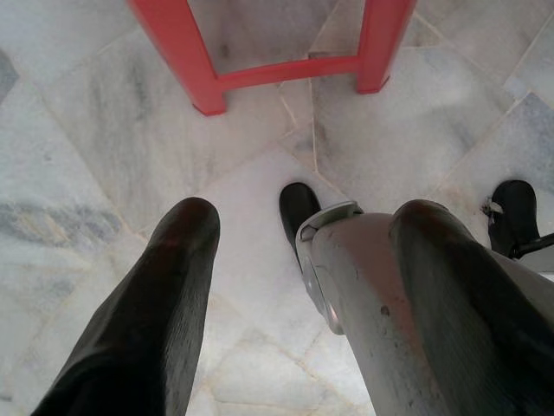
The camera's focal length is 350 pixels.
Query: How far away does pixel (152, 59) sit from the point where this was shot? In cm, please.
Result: 62.0 cm.
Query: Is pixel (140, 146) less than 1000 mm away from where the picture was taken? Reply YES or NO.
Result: YES.
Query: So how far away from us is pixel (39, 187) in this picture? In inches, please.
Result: 25.6 in.
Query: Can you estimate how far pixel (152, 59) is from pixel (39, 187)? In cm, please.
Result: 32.2 cm.
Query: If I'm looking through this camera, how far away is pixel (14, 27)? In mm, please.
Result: 634 mm.
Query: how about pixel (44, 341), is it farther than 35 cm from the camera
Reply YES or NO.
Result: YES.
